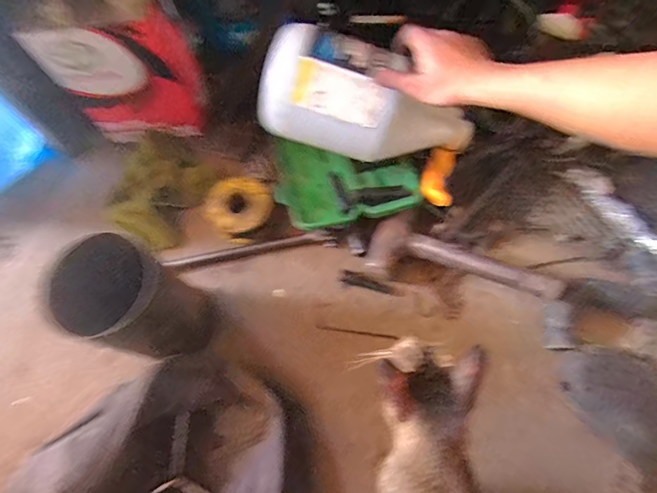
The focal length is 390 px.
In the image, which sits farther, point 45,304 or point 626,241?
point 626,241

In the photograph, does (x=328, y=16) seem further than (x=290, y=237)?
Yes

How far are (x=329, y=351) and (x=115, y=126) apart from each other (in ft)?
1.677

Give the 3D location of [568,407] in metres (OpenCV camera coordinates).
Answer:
(0.315, 0.211, 0.509)

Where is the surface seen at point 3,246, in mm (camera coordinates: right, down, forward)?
(-530, 0, 634)

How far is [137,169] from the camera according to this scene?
2.195 ft

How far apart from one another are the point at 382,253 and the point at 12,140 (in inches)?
24.81

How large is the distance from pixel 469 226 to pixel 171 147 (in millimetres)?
520

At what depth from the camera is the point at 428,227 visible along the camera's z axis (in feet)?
2.009

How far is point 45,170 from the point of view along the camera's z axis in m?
0.692

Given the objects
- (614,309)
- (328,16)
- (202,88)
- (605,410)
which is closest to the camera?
(605,410)

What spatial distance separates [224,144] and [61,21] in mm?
270

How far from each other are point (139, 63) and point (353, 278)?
1.410 feet

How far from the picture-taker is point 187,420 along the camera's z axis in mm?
494

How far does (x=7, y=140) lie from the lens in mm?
631

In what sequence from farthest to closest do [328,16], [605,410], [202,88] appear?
1. [328,16]
2. [202,88]
3. [605,410]

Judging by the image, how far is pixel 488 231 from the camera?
2.060 ft

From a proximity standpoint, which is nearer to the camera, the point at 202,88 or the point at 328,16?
the point at 202,88

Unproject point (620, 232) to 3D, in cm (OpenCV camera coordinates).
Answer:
(44.7, -2.1, 59.4)

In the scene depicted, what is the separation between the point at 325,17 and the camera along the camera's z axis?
0.779 metres

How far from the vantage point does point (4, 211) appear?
0.664 m

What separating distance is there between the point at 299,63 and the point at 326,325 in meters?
0.359

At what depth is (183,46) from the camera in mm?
586
